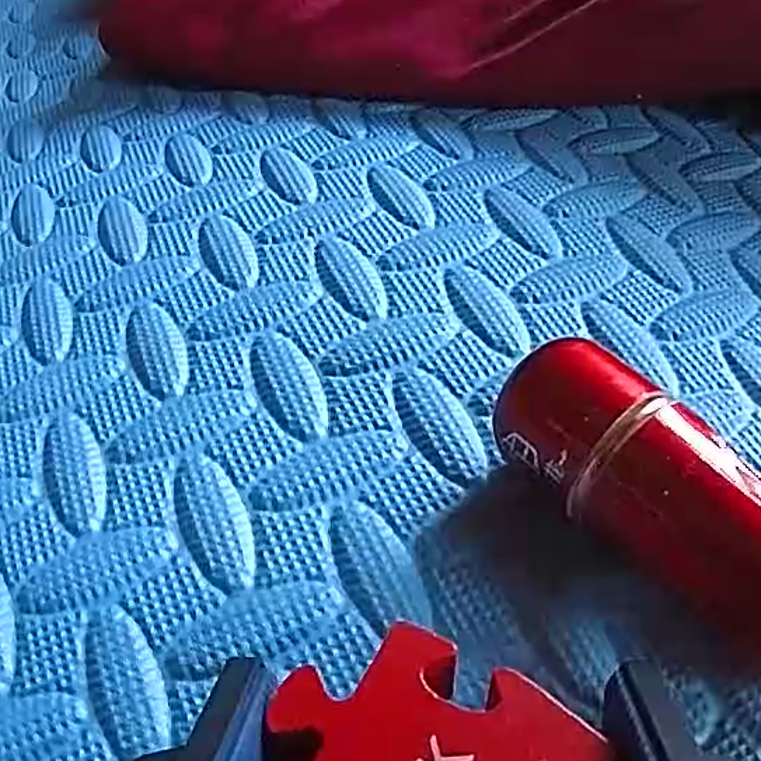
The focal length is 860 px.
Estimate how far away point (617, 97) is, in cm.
23.9
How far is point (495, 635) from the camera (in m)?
0.14
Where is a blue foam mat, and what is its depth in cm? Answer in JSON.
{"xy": [39, 458], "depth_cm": 15.6}
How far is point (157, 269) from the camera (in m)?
0.19
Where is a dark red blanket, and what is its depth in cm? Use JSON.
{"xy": [600, 24], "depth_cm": 22.4}
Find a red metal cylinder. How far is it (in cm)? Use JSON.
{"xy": [684, 515], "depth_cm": 12.4}
